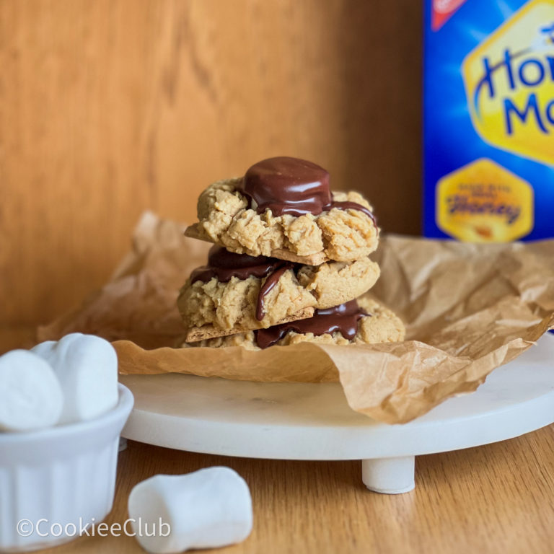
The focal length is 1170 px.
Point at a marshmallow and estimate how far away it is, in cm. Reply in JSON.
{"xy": [83, 374], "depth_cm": 33.9}
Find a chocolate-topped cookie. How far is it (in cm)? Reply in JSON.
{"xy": [322, 328], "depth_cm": 42.1}
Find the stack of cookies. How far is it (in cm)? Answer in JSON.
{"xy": [283, 263], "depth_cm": 41.8}
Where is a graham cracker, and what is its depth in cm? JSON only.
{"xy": [236, 329], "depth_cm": 41.6}
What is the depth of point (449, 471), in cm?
38.2
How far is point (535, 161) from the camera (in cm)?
53.6
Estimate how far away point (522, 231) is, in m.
0.544
